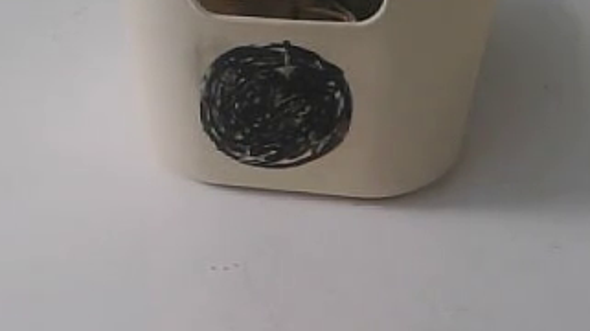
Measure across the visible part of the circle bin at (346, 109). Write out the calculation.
True size ≈ 15.1 cm
Edges: (127, 22), (489, 22)
Size in pixels = 489 - 127 = 362 px
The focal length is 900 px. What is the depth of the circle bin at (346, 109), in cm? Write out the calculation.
Depth = focal length × true size / size in pixels = 900 × 15.1 / 362 = 37.5 cm
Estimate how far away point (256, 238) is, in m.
0.404
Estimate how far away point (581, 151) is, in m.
0.447
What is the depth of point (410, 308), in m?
0.363
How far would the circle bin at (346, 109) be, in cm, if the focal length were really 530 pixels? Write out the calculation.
Depth = focal length × true size / size in pixels = 530 × 15.1 / 362 = 22.1 cm
